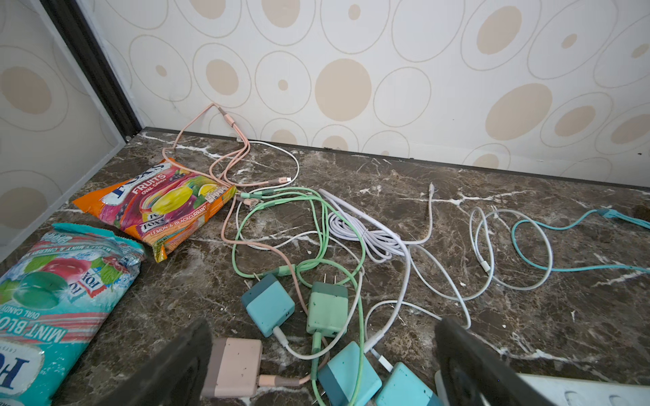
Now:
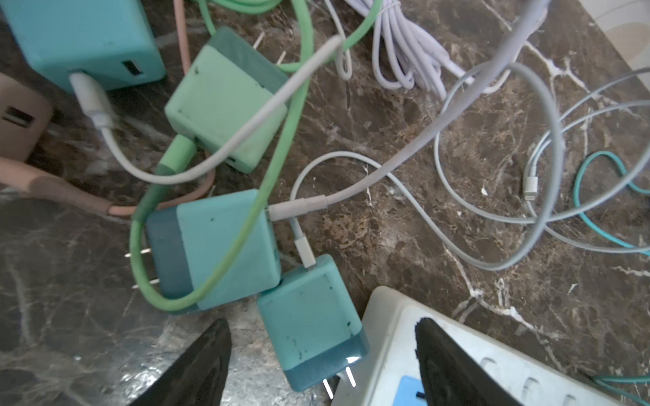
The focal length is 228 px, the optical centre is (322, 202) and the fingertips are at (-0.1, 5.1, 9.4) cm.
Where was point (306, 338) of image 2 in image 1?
out of view
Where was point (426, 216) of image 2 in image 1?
[437, 317]
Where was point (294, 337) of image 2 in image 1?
out of view
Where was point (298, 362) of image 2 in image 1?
out of view
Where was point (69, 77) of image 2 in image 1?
[273, 330]
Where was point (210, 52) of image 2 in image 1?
[316, 294]
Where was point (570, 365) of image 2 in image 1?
[629, 380]
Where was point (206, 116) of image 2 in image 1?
[325, 320]
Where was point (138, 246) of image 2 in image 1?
[318, 392]
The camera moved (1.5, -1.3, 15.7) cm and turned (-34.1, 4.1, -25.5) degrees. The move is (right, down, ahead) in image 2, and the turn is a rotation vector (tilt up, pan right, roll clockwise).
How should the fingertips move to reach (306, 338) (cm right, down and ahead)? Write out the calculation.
Same point in image 1: out of view, so can't triangulate
Depth by eye ~ 10.1 cm
Right of the camera ~ -0.7 cm
Down from the camera ~ 5.6 cm
From the fingertips = (right, down, depth) - fingertips = (-0.7, 5.6, 10.1) - (-0.1, 5.1, 9.4) = (-0.6, 0.5, 0.7) cm
Between the fingers? yes
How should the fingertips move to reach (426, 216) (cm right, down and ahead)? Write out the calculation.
Same point in image 1: (437, 317)
Lens distortion: small, but non-square pixels can throw off triangulation
Depth by eye ~ 14.0 cm
Right of the camera = (x - centre x) * depth / focal length = (426 - 322) * 14.0 / 228 = 6.4 cm
Down from the camera = (y - centre y) * depth / focal length = (216 - 202) * 14.0 / 228 = 0.9 cm
From the fingertips = (right, down, depth) - fingertips = (6.4, 0.9, 14.0) - (-0.1, 5.1, 9.4) = (6.5, -4.2, 4.6) cm
Between the fingers? no
